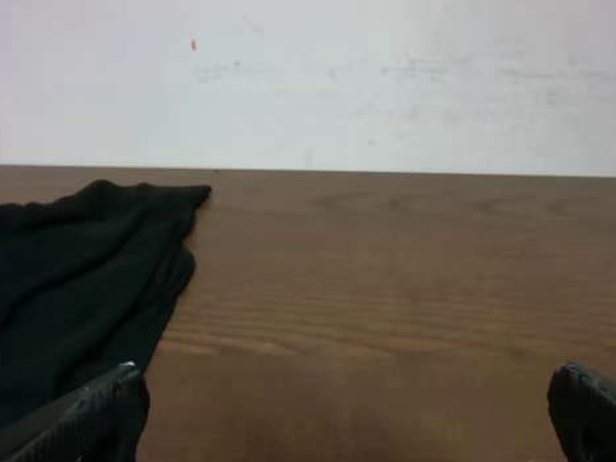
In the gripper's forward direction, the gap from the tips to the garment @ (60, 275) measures 22.5 cm.
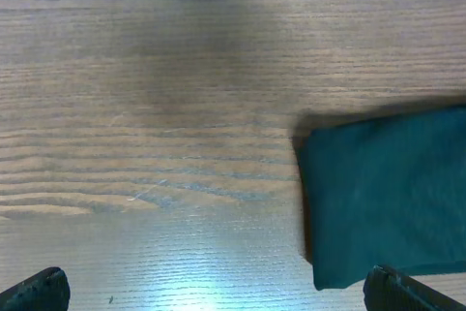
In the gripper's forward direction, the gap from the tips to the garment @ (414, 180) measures 17.3 cm.
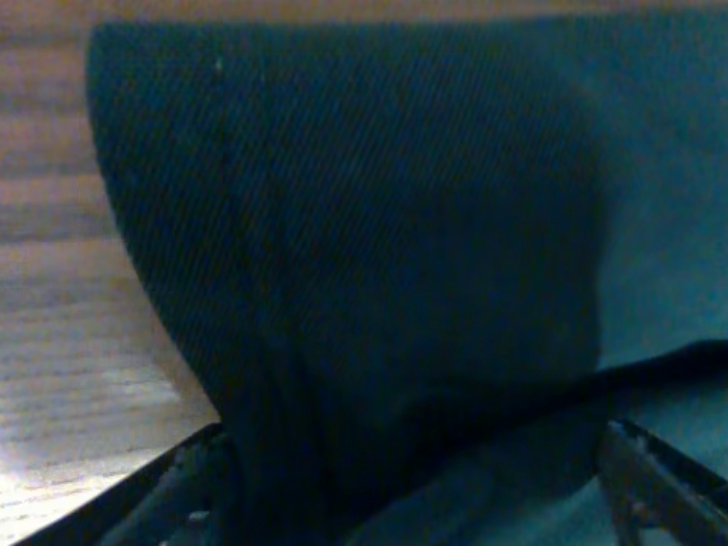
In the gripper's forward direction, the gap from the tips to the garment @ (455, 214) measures 1.7 cm.
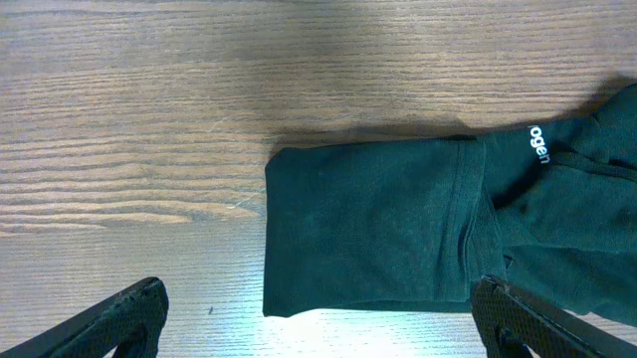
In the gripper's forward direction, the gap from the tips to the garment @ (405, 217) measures 14.9 cm.
